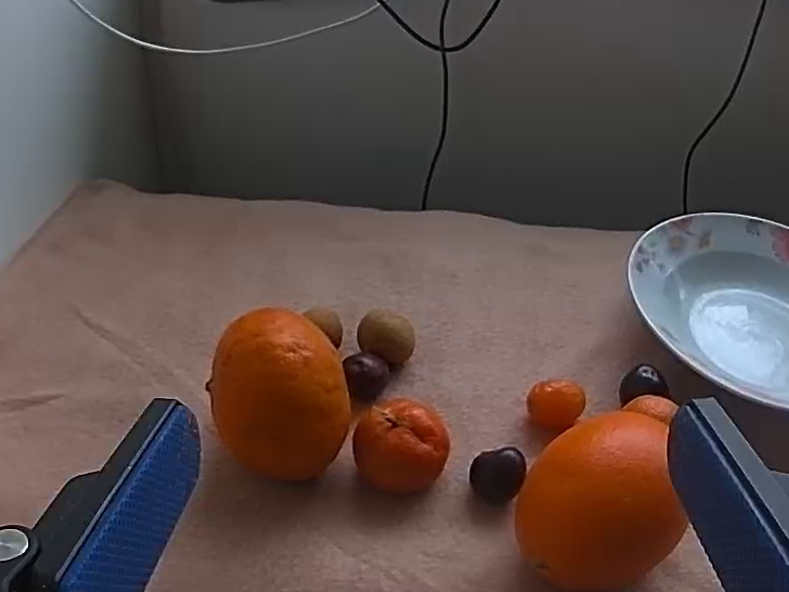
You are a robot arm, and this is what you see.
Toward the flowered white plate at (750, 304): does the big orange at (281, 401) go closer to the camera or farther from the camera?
farther

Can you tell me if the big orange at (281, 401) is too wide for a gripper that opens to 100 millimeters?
no

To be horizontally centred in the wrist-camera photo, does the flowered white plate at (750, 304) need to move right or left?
left

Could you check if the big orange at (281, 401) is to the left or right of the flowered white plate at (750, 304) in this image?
left

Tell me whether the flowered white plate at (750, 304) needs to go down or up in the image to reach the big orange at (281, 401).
down

